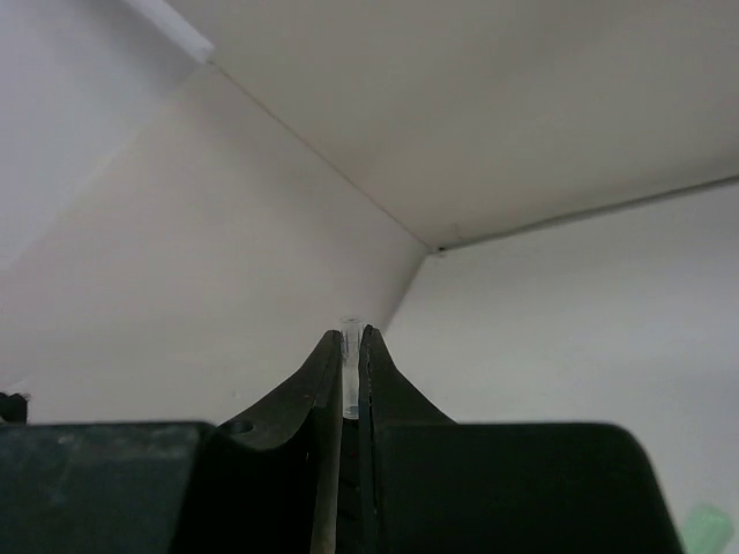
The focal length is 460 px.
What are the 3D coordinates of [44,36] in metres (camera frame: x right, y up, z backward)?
(-0.514, 0.383, -0.708)

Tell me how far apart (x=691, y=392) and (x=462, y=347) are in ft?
1.032

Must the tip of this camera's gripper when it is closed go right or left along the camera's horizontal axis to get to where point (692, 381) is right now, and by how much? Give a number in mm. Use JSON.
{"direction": "right", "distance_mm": 287}

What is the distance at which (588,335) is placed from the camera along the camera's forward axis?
513mm

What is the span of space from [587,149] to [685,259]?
18.6cm

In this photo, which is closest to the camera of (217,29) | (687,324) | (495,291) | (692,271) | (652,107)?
(687,324)

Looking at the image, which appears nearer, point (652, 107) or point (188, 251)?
point (652, 107)

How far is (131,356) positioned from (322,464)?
0.740m

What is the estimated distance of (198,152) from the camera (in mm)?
788

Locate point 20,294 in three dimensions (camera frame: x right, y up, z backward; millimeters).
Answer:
(-501, -21, -642)

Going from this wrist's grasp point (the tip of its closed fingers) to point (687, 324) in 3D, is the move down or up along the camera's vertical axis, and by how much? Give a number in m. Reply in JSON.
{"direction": "down", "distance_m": 0.024}

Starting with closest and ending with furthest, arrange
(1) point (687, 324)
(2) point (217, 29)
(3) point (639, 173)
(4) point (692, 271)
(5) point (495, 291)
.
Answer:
(1) point (687, 324)
(4) point (692, 271)
(3) point (639, 173)
(5) point (495, 291)
(2) point (217, 29)

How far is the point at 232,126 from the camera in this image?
0.824 metres

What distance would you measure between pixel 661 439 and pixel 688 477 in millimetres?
37

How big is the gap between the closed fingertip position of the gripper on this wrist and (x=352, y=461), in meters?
0.107

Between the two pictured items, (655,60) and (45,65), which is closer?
(655,60)

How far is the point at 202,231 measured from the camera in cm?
77.4

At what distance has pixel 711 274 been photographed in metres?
0.446

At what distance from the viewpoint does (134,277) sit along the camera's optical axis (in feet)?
2.343

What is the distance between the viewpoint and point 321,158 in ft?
2.956

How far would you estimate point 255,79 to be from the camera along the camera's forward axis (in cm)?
80.0

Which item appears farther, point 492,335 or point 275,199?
point 275,199

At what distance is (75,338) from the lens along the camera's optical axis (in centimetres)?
66.6

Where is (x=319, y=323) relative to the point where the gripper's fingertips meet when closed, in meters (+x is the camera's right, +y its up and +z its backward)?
(-0.093, -0.062, -0.704)

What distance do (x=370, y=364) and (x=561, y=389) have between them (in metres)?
0.447

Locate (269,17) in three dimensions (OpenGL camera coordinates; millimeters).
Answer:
(-149, 384, -661)

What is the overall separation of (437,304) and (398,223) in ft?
0.773
